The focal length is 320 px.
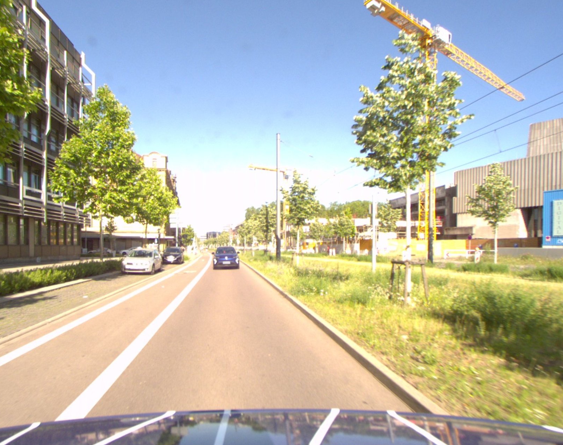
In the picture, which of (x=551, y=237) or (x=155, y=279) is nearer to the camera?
(x=155, y=279)

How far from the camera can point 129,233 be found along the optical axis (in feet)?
183

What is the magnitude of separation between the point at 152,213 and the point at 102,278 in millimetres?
12066

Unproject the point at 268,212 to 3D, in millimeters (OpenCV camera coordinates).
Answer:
(-1425, -890, 29111)

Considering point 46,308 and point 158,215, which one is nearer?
point 46,308

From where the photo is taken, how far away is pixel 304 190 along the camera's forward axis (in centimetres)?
1866

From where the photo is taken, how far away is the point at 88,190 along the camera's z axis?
1579cm

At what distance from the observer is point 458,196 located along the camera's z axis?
74.6 m

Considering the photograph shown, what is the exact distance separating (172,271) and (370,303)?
16.2 metres

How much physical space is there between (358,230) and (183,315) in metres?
67.4

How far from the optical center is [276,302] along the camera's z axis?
30.3 ft

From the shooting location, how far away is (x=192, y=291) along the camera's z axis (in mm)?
11472

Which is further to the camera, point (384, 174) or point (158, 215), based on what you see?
point (158, 215)

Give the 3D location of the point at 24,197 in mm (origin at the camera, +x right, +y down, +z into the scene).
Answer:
(-17857, -1821, 19654)

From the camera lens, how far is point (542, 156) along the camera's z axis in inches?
2522

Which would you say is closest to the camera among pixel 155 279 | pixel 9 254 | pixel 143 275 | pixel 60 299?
pixel 60 299

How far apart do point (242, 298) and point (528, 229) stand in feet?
239

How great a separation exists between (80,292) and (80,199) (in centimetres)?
853

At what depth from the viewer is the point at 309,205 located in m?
18.9

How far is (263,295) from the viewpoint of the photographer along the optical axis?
10.5 meters

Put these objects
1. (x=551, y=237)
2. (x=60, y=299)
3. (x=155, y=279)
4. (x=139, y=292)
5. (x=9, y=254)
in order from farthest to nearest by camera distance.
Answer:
(x=551, y=237) > (x=9, y=254) > (x=155, y=279) > (x=139, y=292) > (x=60, y=299)

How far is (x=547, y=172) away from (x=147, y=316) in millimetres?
73889

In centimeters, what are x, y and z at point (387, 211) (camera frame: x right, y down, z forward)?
(963, -90, 3261)
